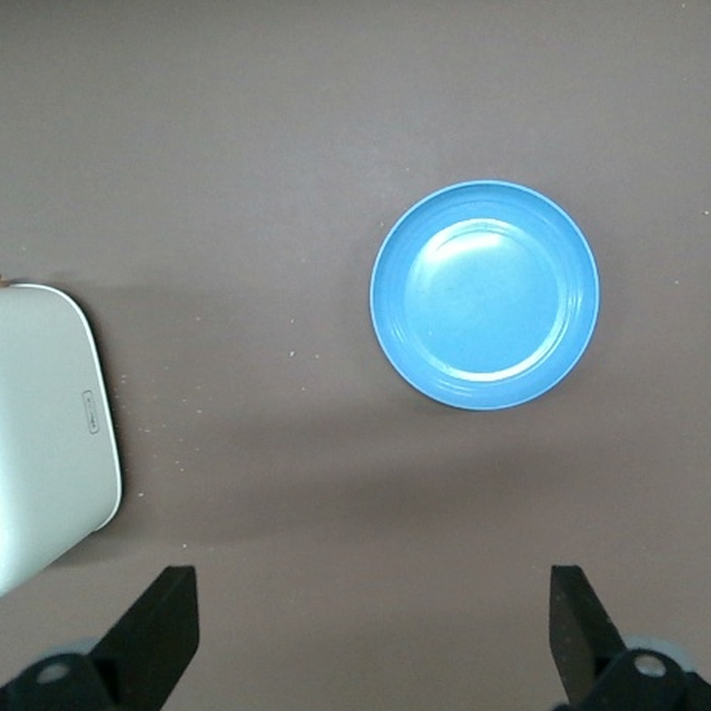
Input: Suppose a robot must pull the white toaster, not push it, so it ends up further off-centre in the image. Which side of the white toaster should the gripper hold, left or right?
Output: Left.
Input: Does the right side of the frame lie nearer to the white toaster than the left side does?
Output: No.
